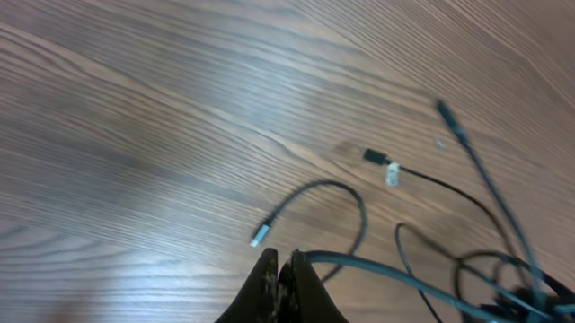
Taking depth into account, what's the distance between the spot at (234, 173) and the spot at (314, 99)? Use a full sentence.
The real-world distance between the spot at (234, 173) and the spot at (314, 99) is approximately 11.5 centimetres.
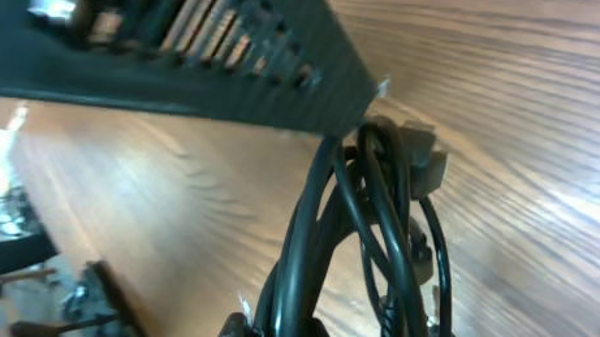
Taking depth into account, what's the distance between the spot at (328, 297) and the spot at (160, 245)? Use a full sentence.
The real-world distance between the spot at (328, 297) and the spot at (160, 245) is approximately 23.6 centimetres.
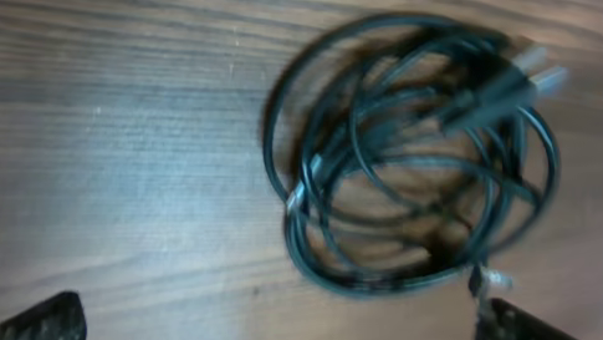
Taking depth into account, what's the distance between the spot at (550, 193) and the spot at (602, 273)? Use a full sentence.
The real-world distance between the spot at (550, 193) and the spot at (602, 273) is approximately 13.9 centimetres.
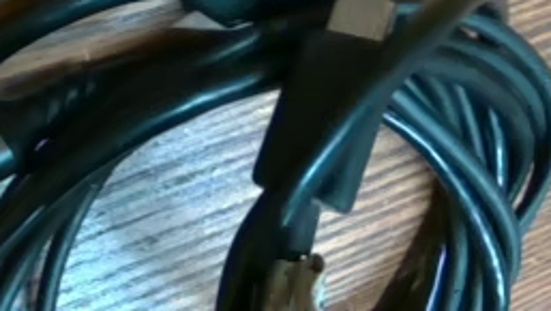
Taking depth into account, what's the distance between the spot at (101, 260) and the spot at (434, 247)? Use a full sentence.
The real-world distance between the spot at (101, 260) and the spot at (434, 247) is approximately 7.3 centimetres.
